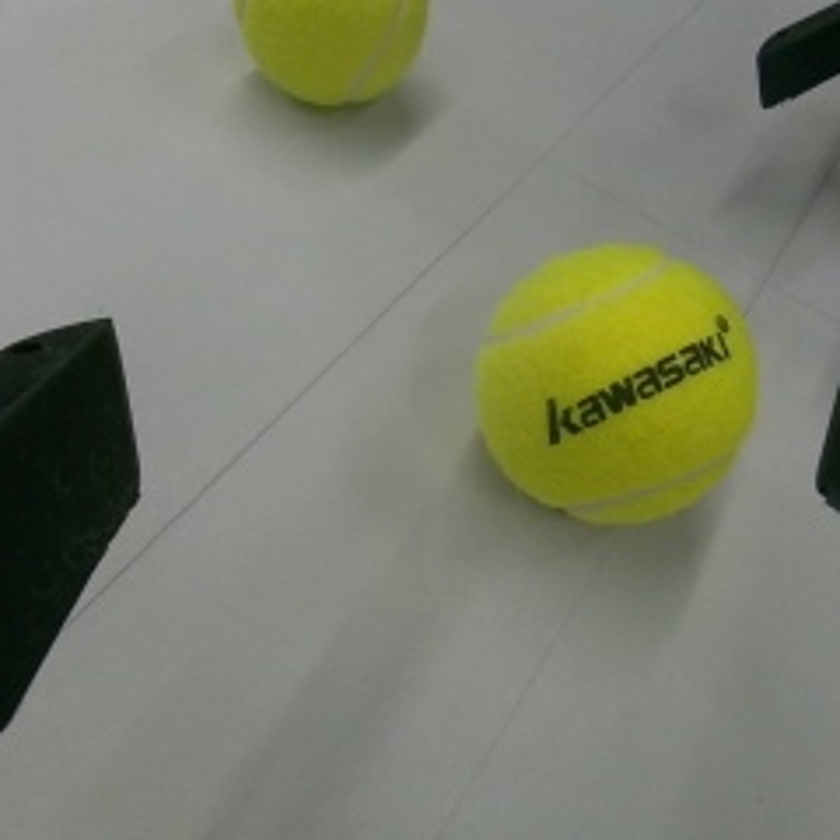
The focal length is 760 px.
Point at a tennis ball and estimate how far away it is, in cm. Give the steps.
Location: (617, 376)
Edge pixels: (477, 385), (754, 385)
Apparent size = 754 - 477 = 277 px
Physical size ~ 6.1 cm
Depth = focal length * physical size / apparent size = 760 * 6.1 / 277 = 16.7 cm
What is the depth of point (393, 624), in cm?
18.0
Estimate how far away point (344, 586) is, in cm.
18.3
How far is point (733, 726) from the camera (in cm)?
17.9
